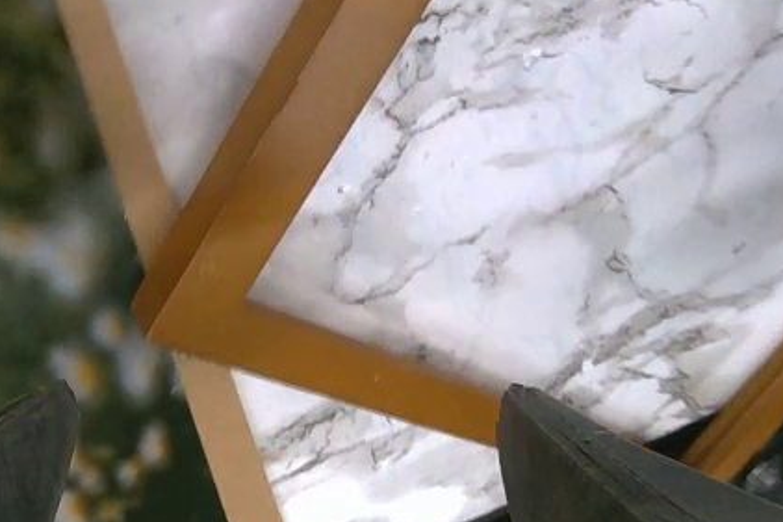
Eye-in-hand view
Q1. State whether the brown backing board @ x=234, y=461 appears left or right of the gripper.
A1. My answer: left.

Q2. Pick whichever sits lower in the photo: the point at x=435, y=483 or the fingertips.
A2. In the photo, the point at x=435, y=483 appears lower than the fingertips.

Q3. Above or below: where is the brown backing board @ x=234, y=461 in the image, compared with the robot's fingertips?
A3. In the image, the brown backing board @ x=234, y=461 is below the robot's fingertips.

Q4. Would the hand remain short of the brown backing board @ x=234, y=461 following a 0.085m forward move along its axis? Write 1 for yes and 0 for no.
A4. 0

